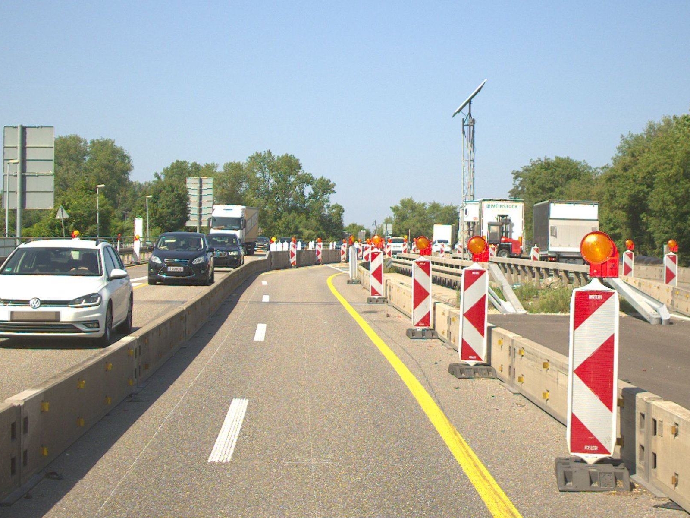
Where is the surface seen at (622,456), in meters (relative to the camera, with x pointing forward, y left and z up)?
(9.17, -1.72, -1.22)

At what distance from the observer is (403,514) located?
26.9ft

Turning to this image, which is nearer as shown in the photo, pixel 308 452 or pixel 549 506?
pixel 549 506

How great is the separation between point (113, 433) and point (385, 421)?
7.47 ft

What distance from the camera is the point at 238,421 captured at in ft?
39.8

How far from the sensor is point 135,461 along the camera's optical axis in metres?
9.86

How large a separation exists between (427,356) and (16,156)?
177ft

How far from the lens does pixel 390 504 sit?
8.44m

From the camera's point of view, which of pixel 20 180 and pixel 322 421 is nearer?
pixel 322 421

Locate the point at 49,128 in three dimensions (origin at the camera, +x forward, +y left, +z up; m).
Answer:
(69.98, 13.97, 6.12)

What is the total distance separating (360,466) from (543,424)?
9.00ft

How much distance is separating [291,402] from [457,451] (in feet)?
10.6

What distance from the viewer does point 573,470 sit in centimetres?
898

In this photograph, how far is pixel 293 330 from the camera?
2346 centimetres

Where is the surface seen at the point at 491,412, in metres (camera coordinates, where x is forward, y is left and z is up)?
(12.93, -1.28, -1.33)

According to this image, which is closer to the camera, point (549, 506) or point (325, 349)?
point (549, 506)

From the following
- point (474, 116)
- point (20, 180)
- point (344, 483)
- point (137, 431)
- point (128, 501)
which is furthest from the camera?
point (20, 180)

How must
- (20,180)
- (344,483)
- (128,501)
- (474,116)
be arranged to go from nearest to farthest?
(128,501) → (344,483) → (474,116) → (20,180)

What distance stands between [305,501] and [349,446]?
7.47 feet

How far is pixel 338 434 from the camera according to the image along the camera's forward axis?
446 inches

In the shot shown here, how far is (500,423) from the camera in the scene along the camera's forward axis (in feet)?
39.5

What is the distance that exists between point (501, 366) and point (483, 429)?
479 cm

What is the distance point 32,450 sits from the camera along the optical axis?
28.5ft
